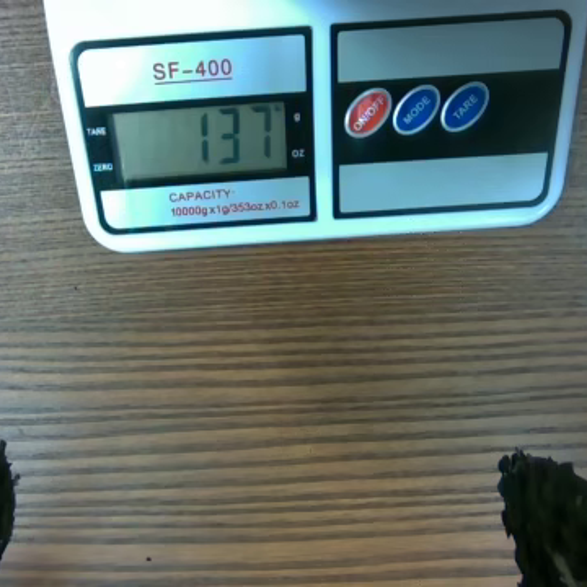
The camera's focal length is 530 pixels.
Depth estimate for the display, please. Around 0.157 m.
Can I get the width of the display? Around 0.019 m.
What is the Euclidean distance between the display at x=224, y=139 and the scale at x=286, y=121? Around 0.019 m.
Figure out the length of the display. Around 0.051 m.
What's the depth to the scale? Around 0.156 m.
